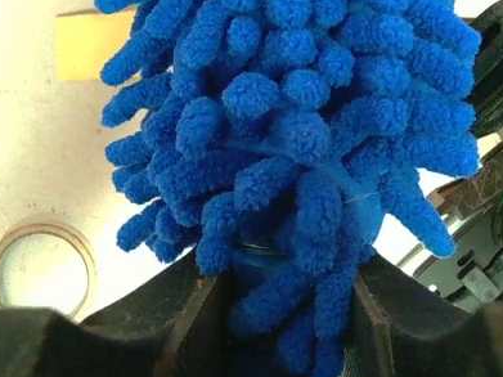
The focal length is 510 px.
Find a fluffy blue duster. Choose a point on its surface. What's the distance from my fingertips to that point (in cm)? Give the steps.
Where the fingertips would meet: at (283, 222), depth ≈ 14.9 cm
Fluffy blue duster: at (299, 49), depth ≈ 9.9 cm
Ahead = object depth − fingertip depth = 9.9 − 14.9 = -5.0 cm
Right of the fingertips ≈ 0.4 cm
Down from the fingertips ≈ -4.0 cm
Straight-line distance = √(ahead² + right² + down²) = √((-5.0)² + 0.4² + (-4.0)²) = 6.4 cm
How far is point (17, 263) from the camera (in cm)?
41.2
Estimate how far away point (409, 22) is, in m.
0.105
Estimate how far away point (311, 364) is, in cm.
10.4
